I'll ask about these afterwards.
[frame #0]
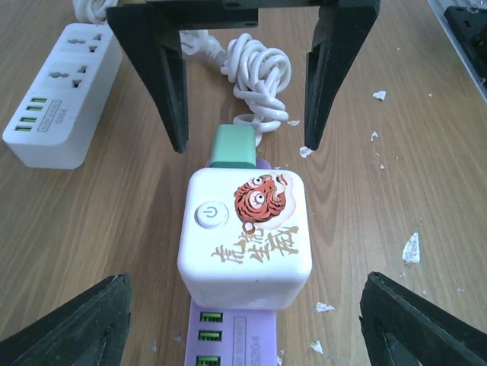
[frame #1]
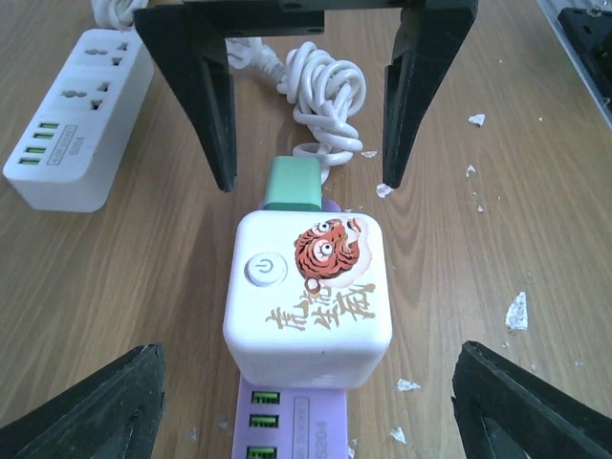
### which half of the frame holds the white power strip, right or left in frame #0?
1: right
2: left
2

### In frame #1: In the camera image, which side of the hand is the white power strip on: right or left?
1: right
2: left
2

